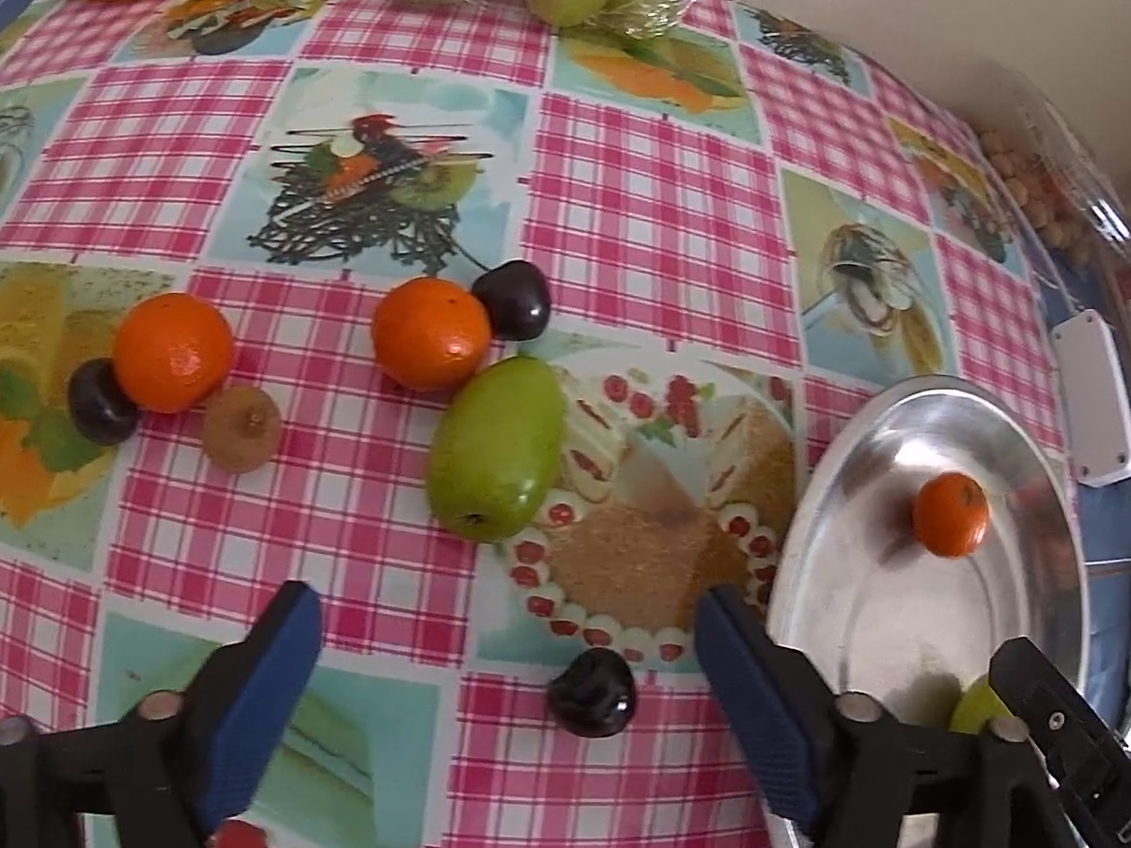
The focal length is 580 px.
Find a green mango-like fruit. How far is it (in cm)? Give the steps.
Pixel: (495, 450)
Opposite edges: (473, 540), (519, 356)
Size in the image = √((519 − 473)² + (540 − 356)²) = 190 px
Real size ≈ 5.4 cm
Depth = focal length × real size / size in the image = 580 × 5.4 / 190 = 16.5 cm
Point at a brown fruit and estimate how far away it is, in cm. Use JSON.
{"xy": [240, 428], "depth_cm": 15.2}
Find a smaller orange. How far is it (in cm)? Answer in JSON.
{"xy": [950, 517], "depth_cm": 17.5}
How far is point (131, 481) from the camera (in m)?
0.162
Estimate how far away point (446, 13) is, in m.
0.248
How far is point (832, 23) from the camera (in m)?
0.306
